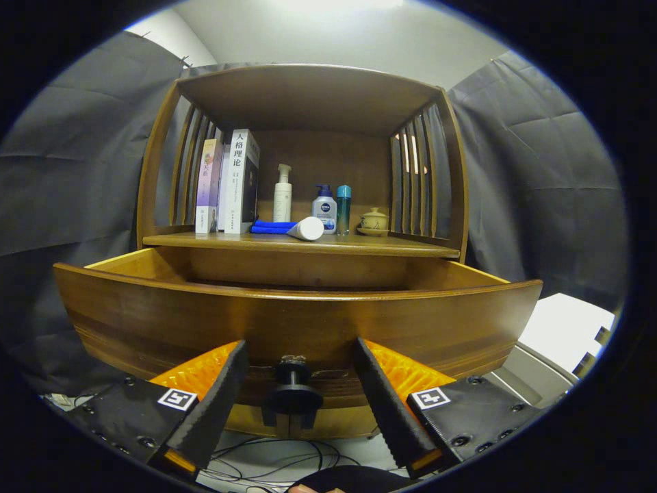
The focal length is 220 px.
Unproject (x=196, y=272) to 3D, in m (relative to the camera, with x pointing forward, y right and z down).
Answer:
(0.421, -0.284, 0.062)

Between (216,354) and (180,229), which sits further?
(180,229)

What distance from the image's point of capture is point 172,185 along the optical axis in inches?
14.54

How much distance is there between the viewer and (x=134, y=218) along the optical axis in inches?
25.74

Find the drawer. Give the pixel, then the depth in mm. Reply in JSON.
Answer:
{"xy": [299, 322], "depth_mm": 136}

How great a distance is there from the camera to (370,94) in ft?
1.240

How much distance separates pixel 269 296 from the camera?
0.428ft

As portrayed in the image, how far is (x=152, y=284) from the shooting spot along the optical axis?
11.9 centimetres

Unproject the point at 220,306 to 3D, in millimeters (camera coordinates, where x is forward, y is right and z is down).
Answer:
(127, -68, 44)

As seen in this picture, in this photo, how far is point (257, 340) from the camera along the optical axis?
0.439 feet

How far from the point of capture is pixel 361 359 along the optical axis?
0.125m

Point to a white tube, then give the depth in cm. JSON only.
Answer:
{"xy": [306, 228], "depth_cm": 32.8}

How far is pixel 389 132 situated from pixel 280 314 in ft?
2.244

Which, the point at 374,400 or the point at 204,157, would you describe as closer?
the point at 374,400

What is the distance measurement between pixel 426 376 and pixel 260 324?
4.23 inches

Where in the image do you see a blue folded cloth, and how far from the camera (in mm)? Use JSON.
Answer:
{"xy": [272, 224], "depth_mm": 485}

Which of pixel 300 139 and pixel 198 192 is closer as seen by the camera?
pixel 198 192

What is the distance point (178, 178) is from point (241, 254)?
237 mm

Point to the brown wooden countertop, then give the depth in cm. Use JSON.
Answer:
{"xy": [340, 245], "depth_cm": 31.4}

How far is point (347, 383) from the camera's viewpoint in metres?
0.147

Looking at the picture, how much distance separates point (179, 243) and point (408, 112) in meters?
0.603

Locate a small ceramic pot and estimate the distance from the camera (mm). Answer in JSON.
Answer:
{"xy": [373, 220], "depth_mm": 571}
